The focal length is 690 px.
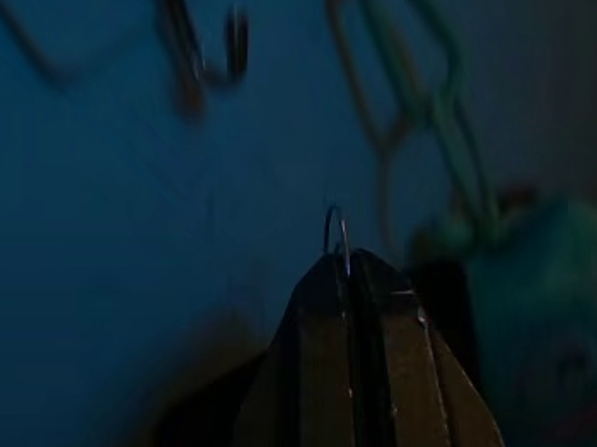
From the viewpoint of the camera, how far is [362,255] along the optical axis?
0.103 m

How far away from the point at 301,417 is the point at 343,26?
0.094m

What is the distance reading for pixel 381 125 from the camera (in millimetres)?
156

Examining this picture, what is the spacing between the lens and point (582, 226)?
0.160 meters

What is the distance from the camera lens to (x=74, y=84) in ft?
0.352

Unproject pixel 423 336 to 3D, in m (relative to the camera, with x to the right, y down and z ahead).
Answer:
(0.015, 0.014, 0.086)

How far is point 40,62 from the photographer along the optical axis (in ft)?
0.339

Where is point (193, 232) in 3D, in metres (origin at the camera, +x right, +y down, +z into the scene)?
(-0.019, 0.002, 0.125)

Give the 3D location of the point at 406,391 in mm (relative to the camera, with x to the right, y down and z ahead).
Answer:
(12, 19, 78)

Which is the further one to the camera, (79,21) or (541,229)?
(541,229)

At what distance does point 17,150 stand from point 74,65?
0.053ft

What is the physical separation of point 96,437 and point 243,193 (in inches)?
1.99

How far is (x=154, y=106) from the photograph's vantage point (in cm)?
11.7

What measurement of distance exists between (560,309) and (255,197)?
7.2cm

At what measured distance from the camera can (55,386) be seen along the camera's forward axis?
0.360 feet

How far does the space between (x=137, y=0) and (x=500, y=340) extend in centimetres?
10.2

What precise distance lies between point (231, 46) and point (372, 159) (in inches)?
1.78

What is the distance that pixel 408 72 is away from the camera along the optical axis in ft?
0.522

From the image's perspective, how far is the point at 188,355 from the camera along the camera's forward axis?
0.125 m

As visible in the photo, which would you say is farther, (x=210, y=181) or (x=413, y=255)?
(x=413, y=255)

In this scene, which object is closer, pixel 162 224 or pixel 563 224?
pixel 162 224
